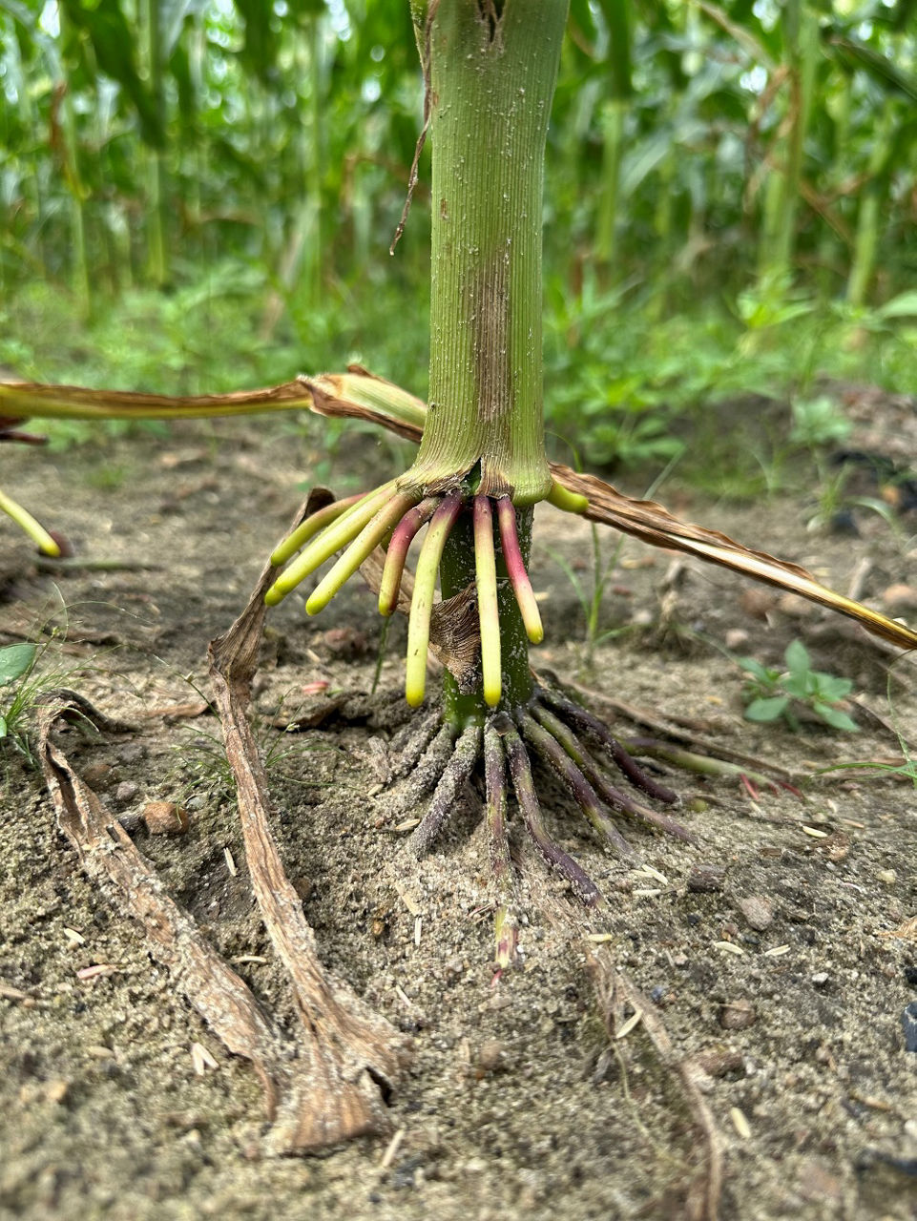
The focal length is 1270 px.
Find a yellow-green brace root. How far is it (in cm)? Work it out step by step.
Pixel: (427, 595)
Opposite edges: (411, 707), (446, 497)
Size in pixels = √((446 - 411)² + (707 - 497)²) = 213 px
True size ≈ 4.2 cm
Distance from the camera = focal length · true size / size in pixels = 1270 · 4.2 / 213 = 25.0 cm
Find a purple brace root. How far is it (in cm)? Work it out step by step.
Pixel: (537, 823)
Opposite edges: (502, 735), (588, 906)
Size in pixels = √((588 - 502)² + (906 - 735)²) = 191 px
True size ≈ 4.3 cm
Distance from the camera = focal length · true size / size in pixels = 1270 · 4.3 / 191 = 28.6 cm
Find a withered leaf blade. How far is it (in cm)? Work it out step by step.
Pixel: (318, 997)
Opposite edges: (298, 513), (347, 1138)
Size in pixels = √((347 - 298)² + (1138 - 513)²) = 627 px
True size ≈ 12.1 cm
Distance from the camera = focal length · true size / size in pixels = 1270 · 12.1 / 627 = 24.5 cm
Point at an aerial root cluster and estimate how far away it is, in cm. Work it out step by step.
Pixel: (397, 535)
Opposite edges: (289, 535), (533, 593)
Size in pixels = √((533 - 289)² + (593 - 535)²) = 251 px
True size ≈ 5.1 cm
Distance from the camera = focal length · true size / size in pixels = 1270 · 5.1 / 251 = 25.8 cm
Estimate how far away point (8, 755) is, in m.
0.294
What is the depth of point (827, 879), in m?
0.287
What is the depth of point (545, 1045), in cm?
24.7
